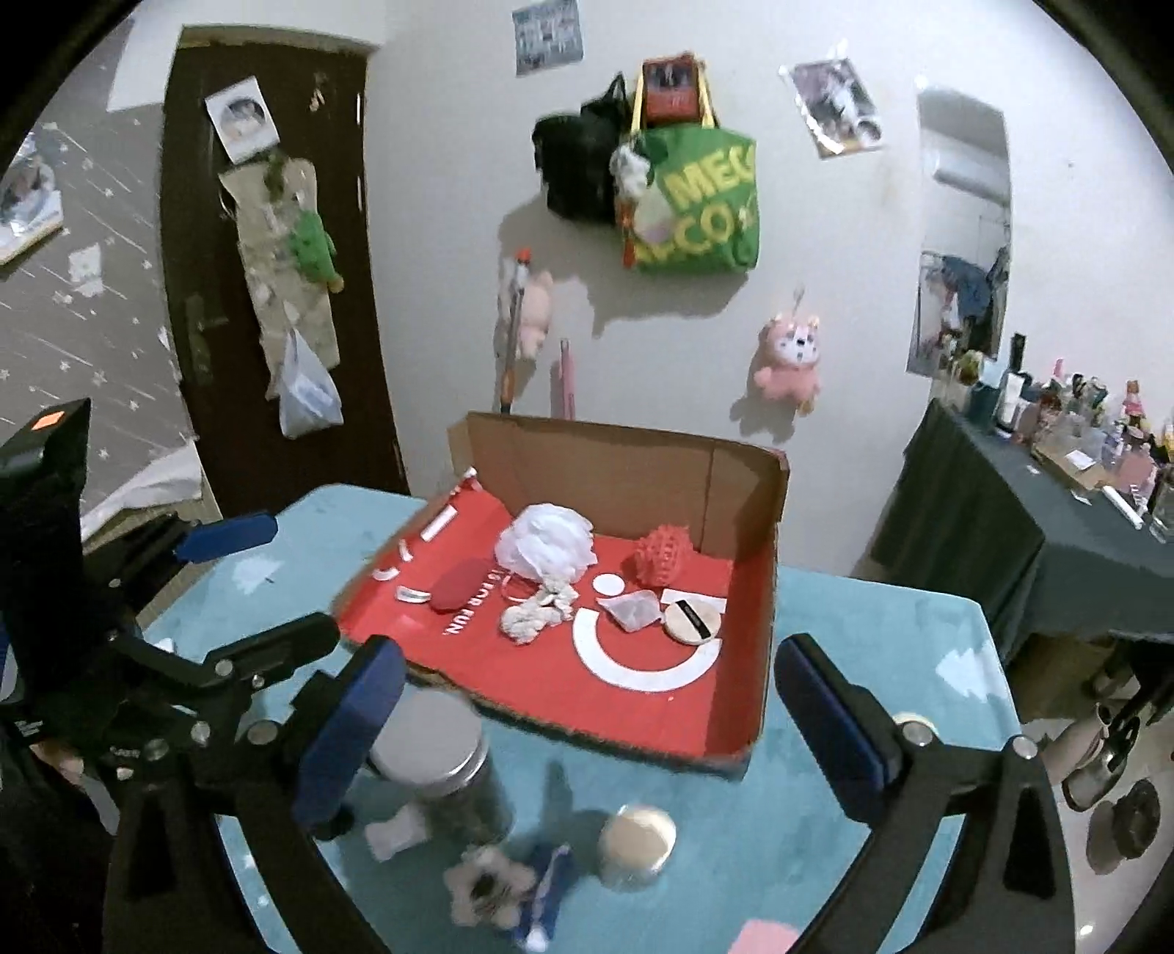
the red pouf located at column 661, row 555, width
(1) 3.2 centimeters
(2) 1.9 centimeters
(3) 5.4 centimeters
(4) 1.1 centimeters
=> 3
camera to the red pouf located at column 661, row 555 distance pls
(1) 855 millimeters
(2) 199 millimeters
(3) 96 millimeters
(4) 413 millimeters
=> 4
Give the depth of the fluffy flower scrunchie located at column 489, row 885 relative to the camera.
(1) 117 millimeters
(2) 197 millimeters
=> 2
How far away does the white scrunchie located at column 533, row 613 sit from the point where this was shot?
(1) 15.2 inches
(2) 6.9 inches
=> 1
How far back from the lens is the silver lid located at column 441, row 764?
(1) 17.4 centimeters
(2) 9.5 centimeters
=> 1
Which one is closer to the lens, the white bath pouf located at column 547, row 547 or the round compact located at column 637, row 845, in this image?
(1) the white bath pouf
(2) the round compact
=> 2
